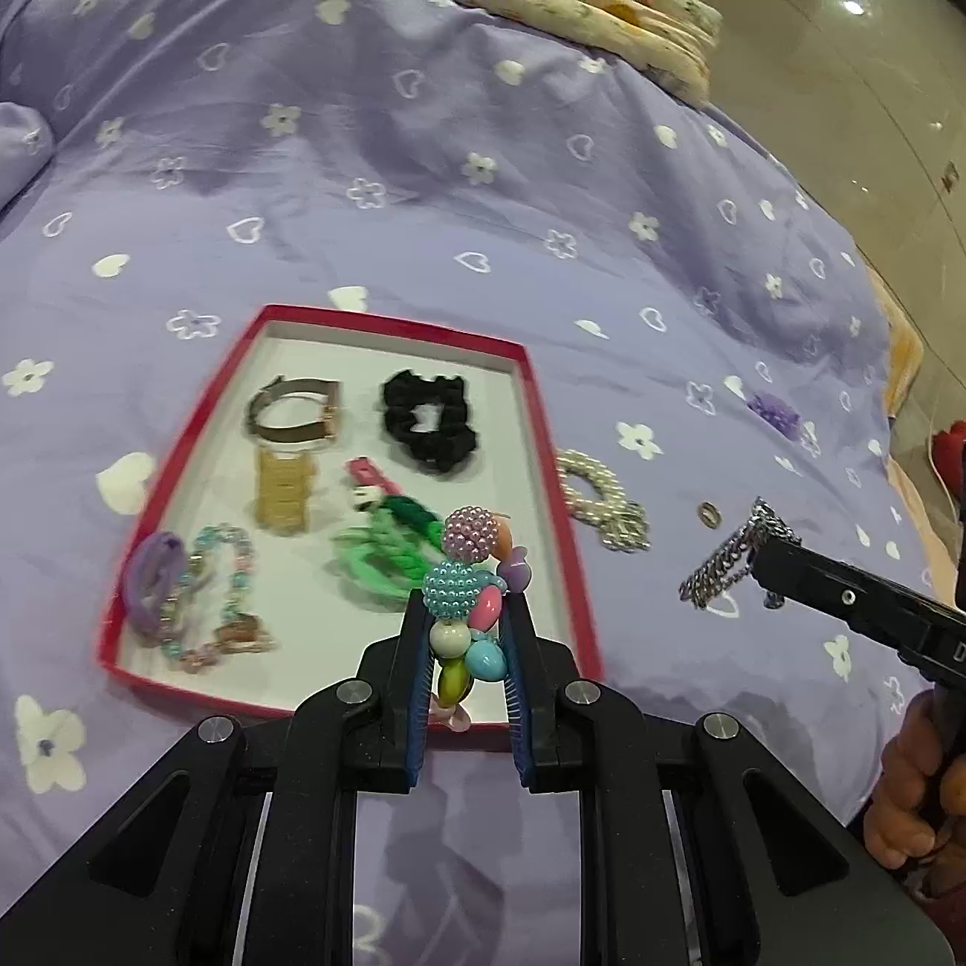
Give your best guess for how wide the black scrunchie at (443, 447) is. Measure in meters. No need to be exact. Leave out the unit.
0.05
